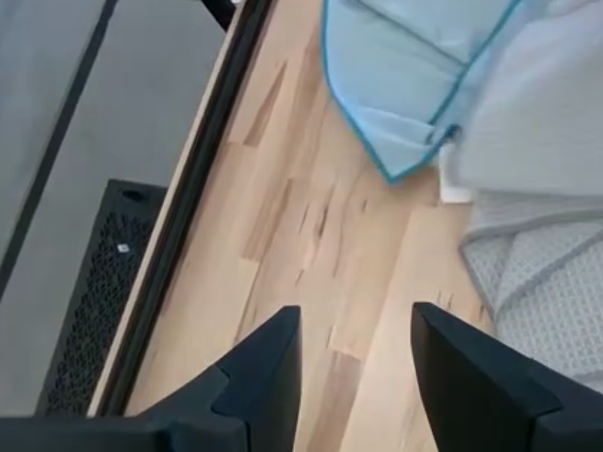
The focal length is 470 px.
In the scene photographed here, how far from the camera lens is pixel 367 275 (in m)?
0.425

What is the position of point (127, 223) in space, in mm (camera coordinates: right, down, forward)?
(-326, -3, 880)

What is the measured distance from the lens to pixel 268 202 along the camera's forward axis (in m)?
0.483

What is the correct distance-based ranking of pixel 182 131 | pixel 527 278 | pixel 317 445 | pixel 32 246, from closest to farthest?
pixel 527 278 < pixel 317 445 < pixel 182 131 < pixel 32 246

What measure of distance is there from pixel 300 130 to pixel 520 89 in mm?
213

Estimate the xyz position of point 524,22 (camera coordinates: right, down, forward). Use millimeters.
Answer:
(207, -189, 432)

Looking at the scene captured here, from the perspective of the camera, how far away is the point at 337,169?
18.30 inches

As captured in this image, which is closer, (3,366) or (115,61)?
(3,366)

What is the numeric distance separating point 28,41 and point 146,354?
2156mm

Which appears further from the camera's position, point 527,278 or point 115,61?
point 115,61

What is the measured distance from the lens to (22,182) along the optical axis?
188.8 centimetres

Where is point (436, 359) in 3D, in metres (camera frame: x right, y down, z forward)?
(0.026, 0.025, 0.087)

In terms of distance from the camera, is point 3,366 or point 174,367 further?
point 3,366

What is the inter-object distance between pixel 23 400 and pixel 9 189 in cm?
84.1

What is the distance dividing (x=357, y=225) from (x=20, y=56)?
7.330ft

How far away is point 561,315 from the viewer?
359mm

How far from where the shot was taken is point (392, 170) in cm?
44.2

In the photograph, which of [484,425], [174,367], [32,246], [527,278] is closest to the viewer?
[484,425]

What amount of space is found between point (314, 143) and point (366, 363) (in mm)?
224

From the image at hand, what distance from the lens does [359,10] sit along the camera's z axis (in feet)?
1.652

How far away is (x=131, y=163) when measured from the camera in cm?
170.3

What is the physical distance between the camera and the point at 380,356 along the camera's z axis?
402 millimetres

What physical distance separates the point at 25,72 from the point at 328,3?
6.620ft
